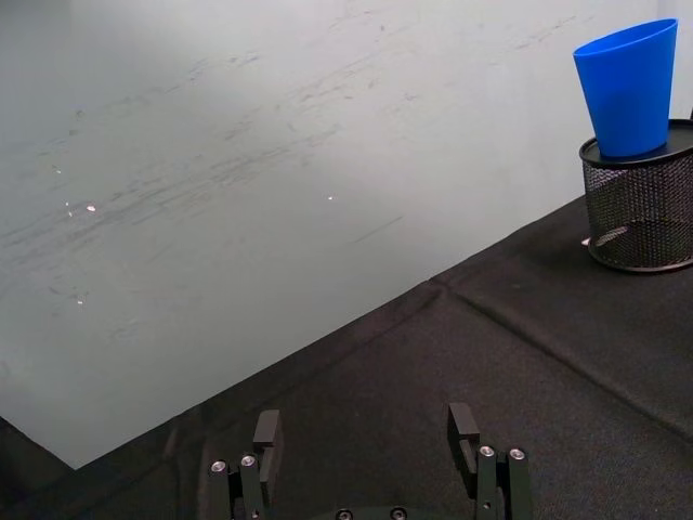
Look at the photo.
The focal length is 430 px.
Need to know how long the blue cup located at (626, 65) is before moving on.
9.2 centimeters
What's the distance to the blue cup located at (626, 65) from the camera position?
28.7 centimeters
